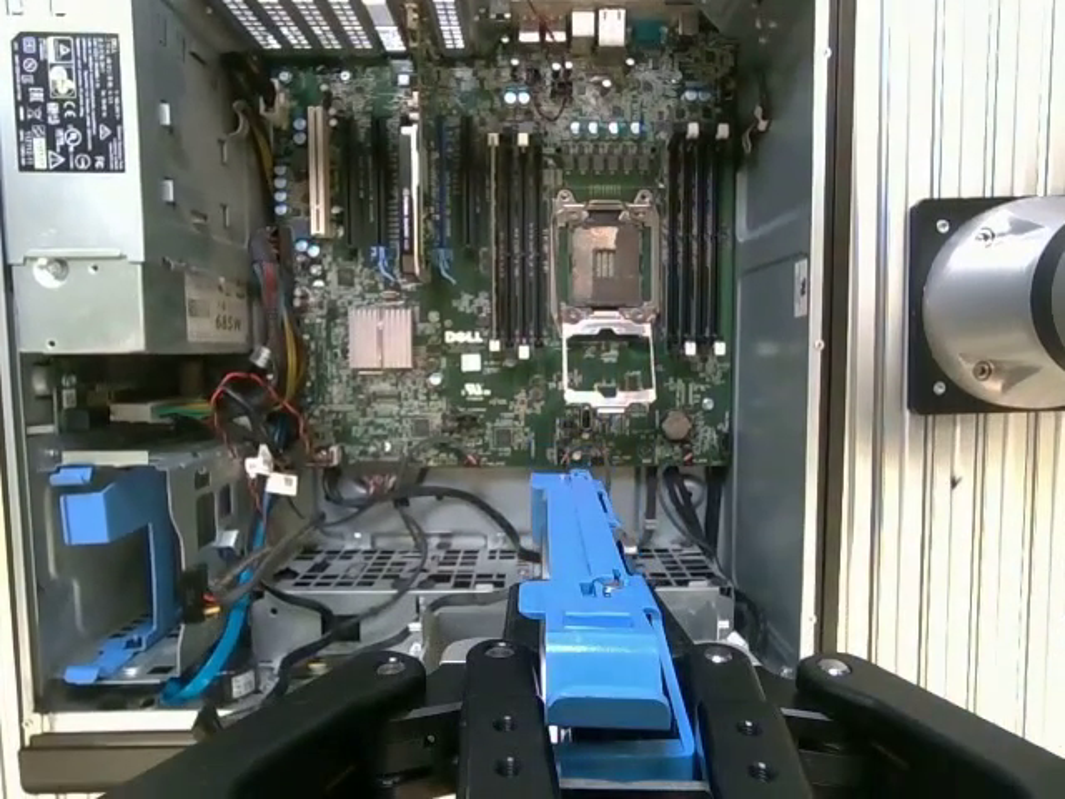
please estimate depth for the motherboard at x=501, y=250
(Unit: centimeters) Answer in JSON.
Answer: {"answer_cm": 46.2}
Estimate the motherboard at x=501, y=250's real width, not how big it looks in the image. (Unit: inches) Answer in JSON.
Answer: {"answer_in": 12.3}
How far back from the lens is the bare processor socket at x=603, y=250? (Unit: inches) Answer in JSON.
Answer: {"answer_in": 18.2}
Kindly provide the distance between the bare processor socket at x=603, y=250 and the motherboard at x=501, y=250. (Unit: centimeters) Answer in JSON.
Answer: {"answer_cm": 7.1}
